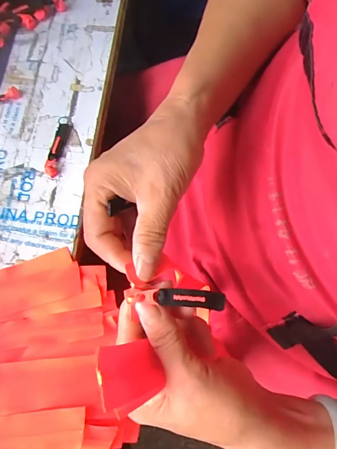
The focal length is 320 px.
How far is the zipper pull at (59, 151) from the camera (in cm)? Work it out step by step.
Edge pixels: (67, 118), (49, 176)
True size ~ 6.9 cm
Size in the image = sqrt((67 - 49)**2 + (176 - 118)**2) = 61 px
Distance from the camera = focal length * true size / size in the image = 320 * 6.9 / 61 = 36.2 cm
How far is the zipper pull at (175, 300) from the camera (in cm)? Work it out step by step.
Edge pixels: (124, 293), (225, 301)
True size ~ 6.7 cm
Size in the image = sqrt((225 - 124)**2 + (301 - 293)**2) = 101 px
Distance from the camera = focal length * true size / size in the image = 320 * 6.7 / 101 = 21.2 cm
